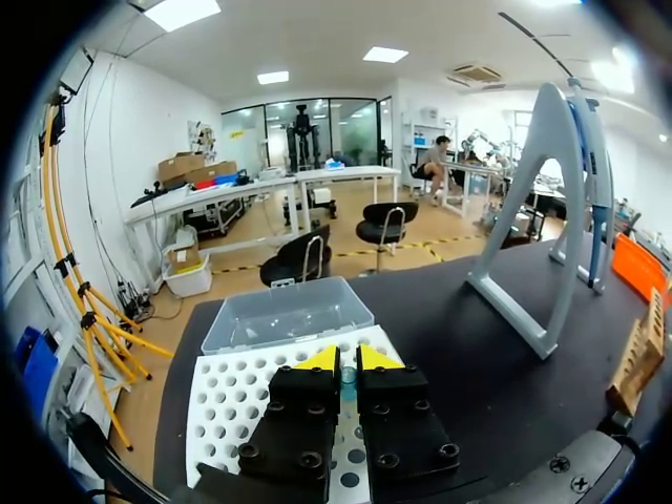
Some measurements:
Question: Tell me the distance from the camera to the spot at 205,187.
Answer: 1.41m.

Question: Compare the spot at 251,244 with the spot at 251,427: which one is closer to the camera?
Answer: The spot at 251,427.

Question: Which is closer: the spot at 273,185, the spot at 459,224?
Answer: The spot at 273,185.

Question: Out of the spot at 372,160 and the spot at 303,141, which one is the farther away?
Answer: The spot at 372,160.

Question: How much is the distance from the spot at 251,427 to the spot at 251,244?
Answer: 2.00m.

